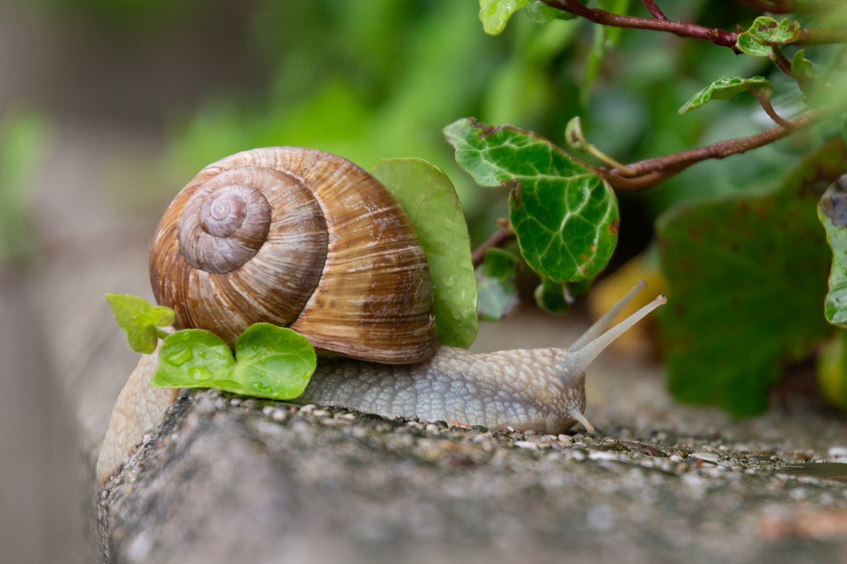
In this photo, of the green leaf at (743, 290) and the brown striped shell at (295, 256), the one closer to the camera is the brown striped shell.
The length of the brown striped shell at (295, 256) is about 3.7 cm.
